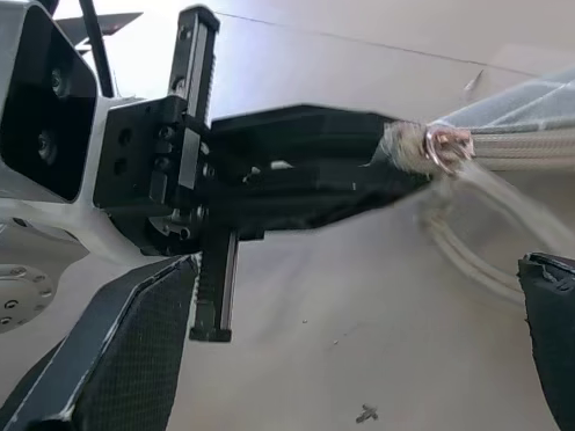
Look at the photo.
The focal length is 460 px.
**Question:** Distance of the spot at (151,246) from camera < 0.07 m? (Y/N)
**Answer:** N

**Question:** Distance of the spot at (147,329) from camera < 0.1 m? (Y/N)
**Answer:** Y

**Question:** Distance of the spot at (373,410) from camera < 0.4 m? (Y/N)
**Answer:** Y

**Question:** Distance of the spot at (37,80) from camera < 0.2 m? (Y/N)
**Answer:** Y

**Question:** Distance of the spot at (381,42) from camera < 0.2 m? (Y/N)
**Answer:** N

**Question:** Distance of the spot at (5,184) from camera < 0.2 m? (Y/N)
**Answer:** Y

